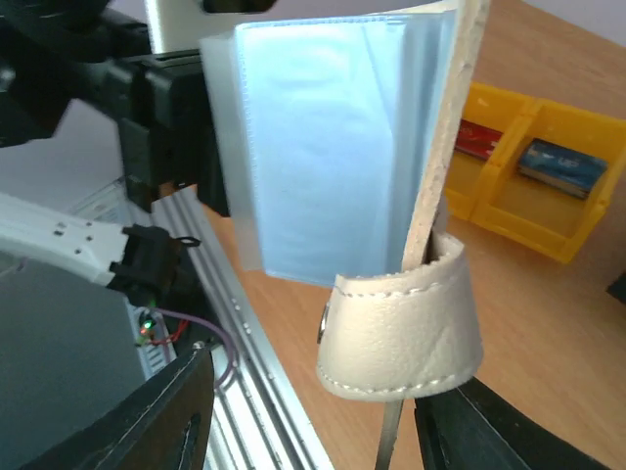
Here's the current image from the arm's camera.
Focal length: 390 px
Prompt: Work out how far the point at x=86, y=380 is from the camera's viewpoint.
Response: 54 centimetres

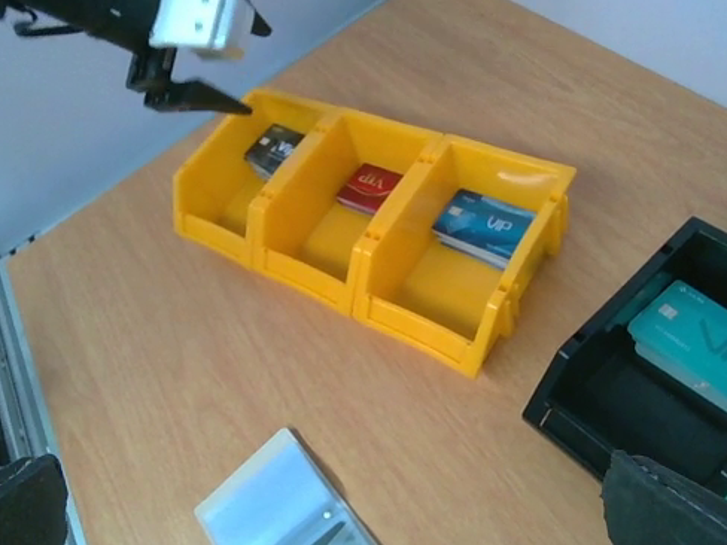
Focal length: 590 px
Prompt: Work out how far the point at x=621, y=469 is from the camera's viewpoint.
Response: 9 centimetres

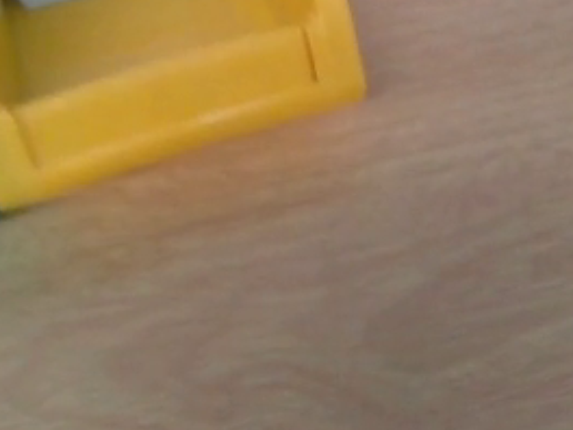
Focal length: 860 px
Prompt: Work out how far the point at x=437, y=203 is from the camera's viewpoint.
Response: 27 centimetres

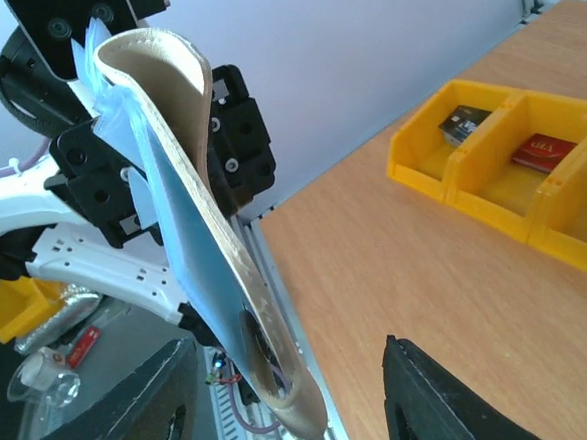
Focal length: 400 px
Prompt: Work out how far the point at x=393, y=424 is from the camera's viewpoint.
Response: 9 centimetres

